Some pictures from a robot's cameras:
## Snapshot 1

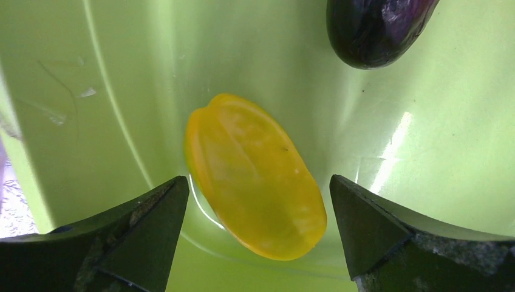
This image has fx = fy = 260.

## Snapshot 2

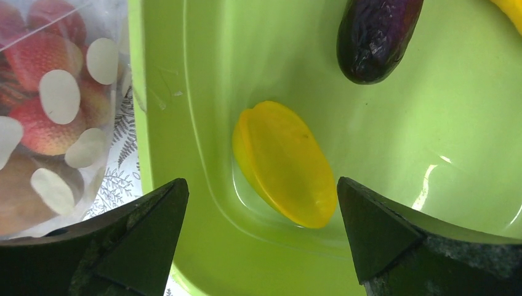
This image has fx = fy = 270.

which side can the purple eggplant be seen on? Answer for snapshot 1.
right
